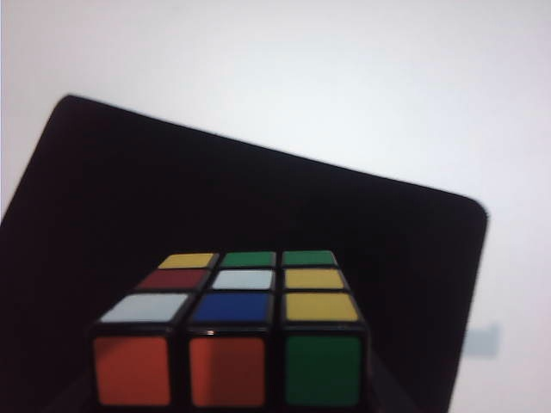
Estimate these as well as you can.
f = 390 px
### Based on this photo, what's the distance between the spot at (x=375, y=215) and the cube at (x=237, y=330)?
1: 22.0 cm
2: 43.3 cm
1: 22.0 cm

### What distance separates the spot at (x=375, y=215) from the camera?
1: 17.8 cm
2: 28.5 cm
2: 28.5 cm

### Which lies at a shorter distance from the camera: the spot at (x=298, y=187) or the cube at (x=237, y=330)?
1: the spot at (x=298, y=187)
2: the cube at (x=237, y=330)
2: the cube at (x=237, y=330)

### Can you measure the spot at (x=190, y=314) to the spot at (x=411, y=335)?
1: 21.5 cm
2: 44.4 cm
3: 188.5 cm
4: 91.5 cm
1: 21.5 cm

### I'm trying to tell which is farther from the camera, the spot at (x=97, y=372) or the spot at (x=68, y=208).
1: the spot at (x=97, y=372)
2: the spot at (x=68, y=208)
2: the spot at (x=68, y=208)

